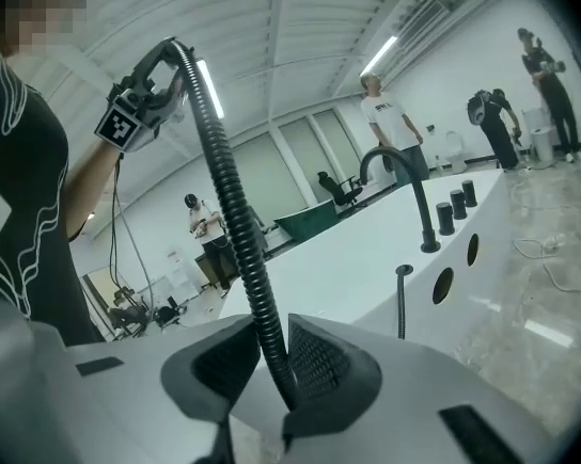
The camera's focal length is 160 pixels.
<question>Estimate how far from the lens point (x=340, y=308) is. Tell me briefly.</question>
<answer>That's 0.38 m.</answer>
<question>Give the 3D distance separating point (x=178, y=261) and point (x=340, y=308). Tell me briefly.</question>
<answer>The distance is about 3.79 m.</answer>
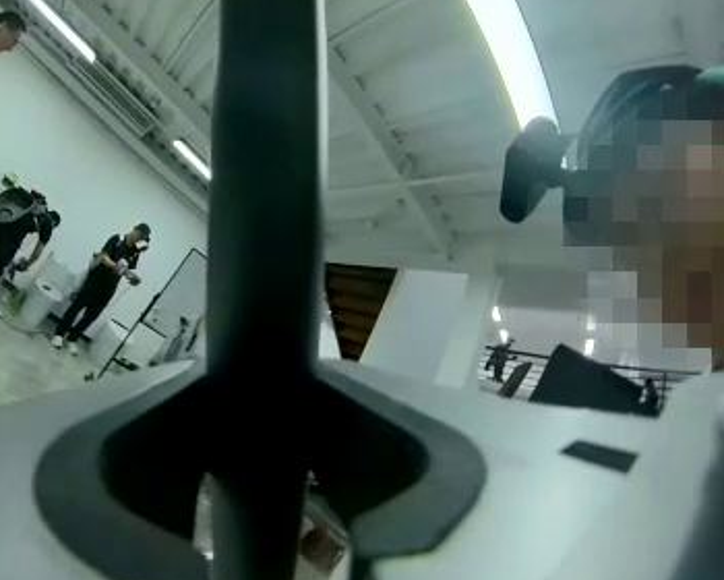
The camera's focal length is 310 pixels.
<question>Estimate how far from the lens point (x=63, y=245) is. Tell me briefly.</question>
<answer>That's 2.74 m.</answer>
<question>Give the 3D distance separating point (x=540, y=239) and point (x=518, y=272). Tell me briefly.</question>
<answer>The distance is about 0.34 m.</answer>
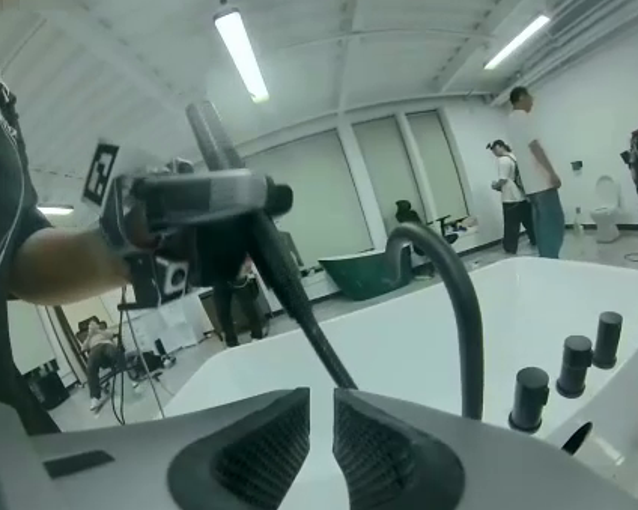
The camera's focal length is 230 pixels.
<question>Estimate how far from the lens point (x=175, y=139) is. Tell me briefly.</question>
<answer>That's 2.72 m.</answer>
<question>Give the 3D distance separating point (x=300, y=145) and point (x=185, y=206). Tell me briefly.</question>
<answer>The distance is about 3.78 m.</answer>
